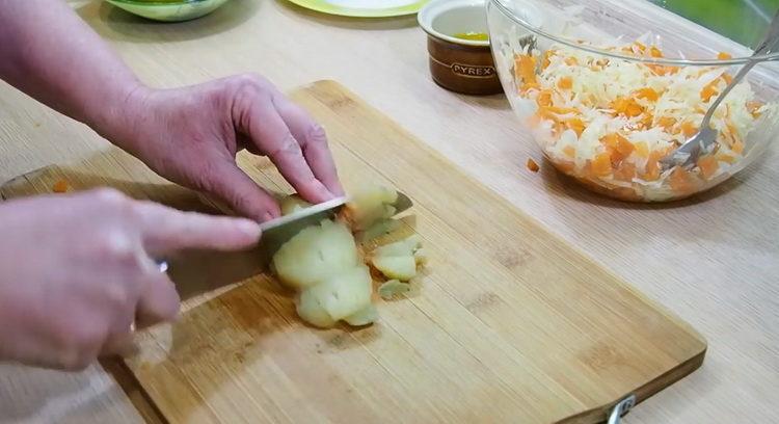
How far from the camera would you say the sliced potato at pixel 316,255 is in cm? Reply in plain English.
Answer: The range from the camera to the sliced potato at pixel 316,255 is 91.1 centimeters.
